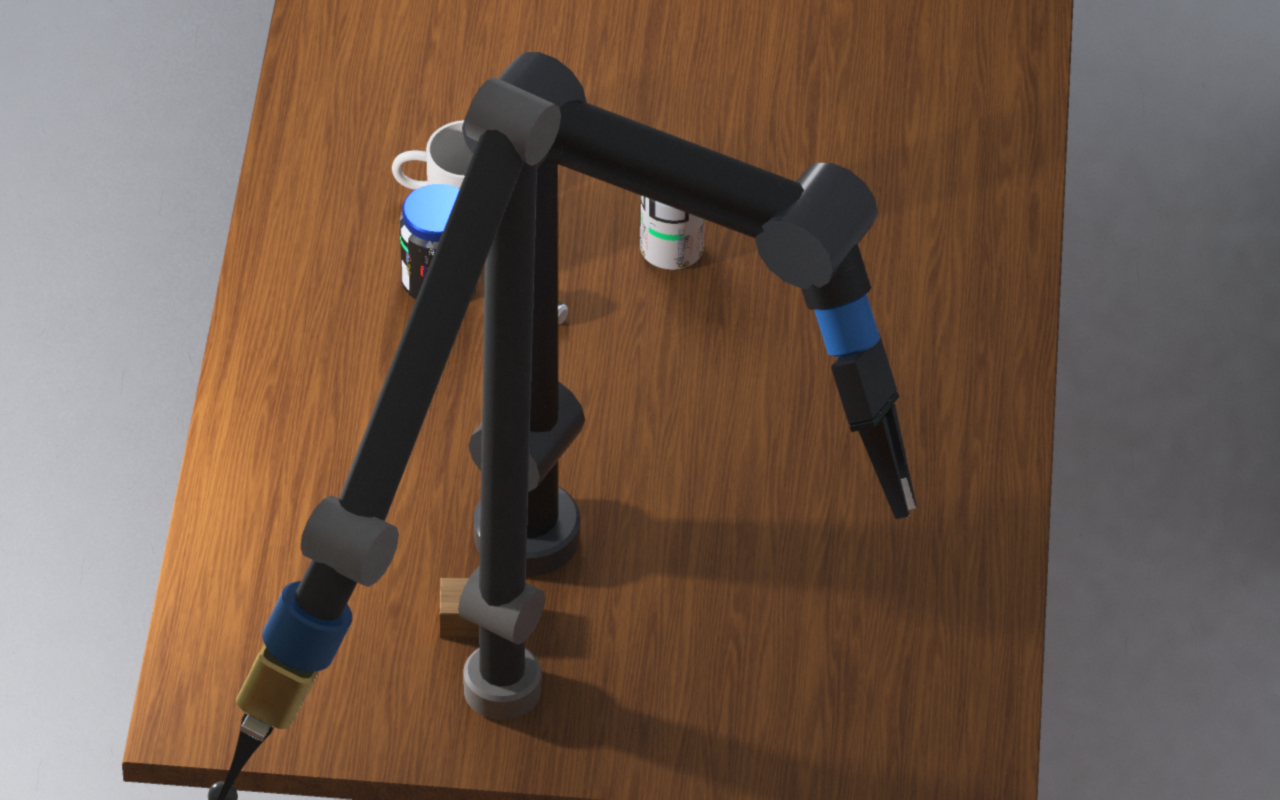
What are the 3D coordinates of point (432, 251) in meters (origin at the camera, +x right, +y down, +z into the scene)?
(-0.210, -0.151, 5.178)

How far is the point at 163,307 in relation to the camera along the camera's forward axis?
6247 mm

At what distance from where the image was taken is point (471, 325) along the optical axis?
5.23 m

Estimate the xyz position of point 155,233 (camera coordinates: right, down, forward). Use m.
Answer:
(-0.601, -0.206, 6.332)

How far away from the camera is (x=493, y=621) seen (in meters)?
4.78

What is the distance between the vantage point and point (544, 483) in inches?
194.19

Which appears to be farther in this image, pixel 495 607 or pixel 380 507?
pixel 495 607

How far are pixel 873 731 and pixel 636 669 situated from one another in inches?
9.37

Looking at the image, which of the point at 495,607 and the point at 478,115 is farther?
the point at 495,607

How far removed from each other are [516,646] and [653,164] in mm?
519

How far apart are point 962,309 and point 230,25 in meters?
1.64

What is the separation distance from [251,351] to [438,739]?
1.781 feet

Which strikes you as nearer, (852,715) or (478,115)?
(478,115)

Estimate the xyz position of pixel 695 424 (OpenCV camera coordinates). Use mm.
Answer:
(56, 25, 5138)

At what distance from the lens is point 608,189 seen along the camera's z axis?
5362mm

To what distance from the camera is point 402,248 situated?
205.12 inches

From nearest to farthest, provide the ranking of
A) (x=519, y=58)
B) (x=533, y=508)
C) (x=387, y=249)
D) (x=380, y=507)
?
(x=380, y=507), (x=519, y=58), (x=533, y=508), (x=387, y=249)

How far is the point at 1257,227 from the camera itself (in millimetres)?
6368

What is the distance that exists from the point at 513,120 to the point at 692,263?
0.97m

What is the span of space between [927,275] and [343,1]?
74.0 cm

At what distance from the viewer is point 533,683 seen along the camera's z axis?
15.953 ft

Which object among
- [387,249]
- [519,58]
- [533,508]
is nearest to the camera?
[519,58]

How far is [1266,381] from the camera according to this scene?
6.19 metres
